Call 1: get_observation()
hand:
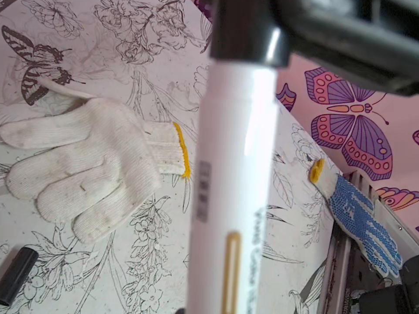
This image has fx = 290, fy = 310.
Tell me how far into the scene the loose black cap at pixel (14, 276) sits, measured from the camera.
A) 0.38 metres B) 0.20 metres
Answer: B
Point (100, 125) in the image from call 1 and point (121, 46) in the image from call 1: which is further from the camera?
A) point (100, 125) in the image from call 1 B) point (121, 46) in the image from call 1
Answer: B
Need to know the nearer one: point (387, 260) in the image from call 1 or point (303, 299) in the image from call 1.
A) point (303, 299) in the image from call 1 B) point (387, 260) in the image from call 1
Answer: A
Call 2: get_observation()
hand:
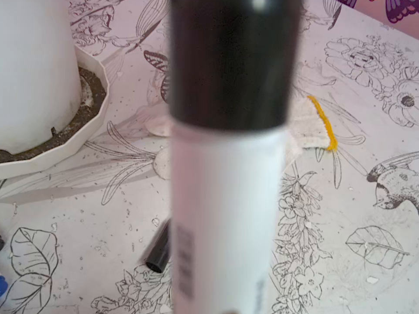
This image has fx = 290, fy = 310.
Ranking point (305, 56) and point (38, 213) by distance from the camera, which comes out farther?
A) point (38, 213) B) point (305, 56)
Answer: B
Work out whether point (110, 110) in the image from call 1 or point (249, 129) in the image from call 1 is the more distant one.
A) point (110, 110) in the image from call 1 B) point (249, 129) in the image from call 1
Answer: A
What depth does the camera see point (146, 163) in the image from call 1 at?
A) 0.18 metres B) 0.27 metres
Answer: B
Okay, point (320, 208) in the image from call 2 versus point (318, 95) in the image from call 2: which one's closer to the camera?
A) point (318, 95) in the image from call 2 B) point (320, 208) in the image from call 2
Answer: B
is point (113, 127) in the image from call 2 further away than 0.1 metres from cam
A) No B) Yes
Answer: B
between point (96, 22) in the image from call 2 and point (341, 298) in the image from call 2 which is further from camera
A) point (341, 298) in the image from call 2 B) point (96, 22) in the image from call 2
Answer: B
